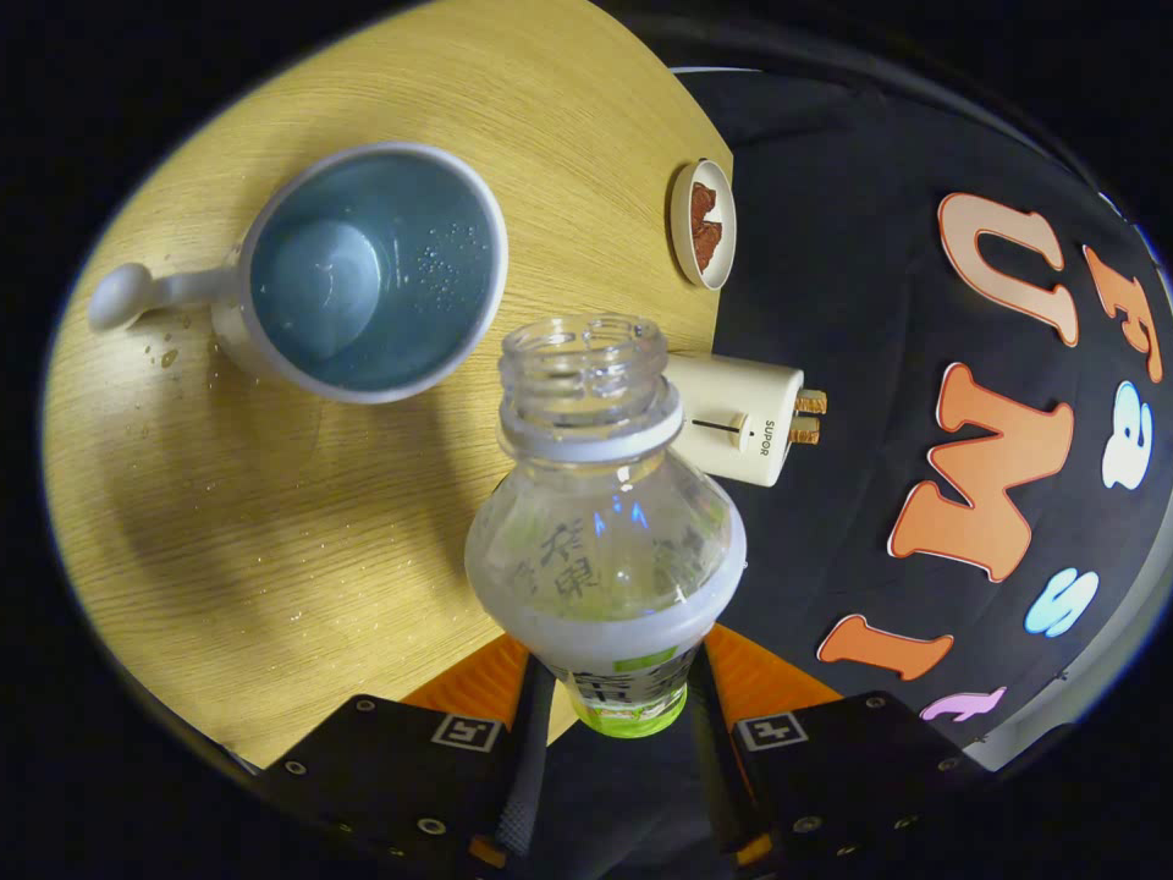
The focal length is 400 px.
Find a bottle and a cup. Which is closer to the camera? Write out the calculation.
Bottle: at (604, 542), depth ~ 7.5 cm
Cup: at (353, 301), depth ~ 13.8 cm
Compare the depths: 7.5 < 13.8
Closer to the camera: bottle
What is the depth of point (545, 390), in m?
0.066
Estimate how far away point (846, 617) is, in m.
0.592
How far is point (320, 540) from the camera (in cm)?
16.8
